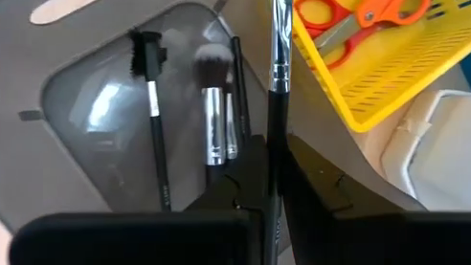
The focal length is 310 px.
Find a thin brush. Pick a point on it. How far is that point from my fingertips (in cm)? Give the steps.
Where the fingertips would meet: pixel (276, 150), depth: about 11.0 cm
Thin brush: pixel (148, 55), depth: about 18.1 cm
Ahead = object depth - fingertip depth = 18.1 - 11.0 = 7.1 cm
Right of the fingertips: about -6.8 cm
Down from the fingertips: about -4.3 cm
Total distance = sqrt(ahead^2 + right^2 + down^2) = sqrt(7.1^2 + (-6.8)^2 + (-4.3)^2) = 10.7 cm
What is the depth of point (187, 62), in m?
0.195
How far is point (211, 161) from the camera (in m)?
0.186
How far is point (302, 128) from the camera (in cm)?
21.5
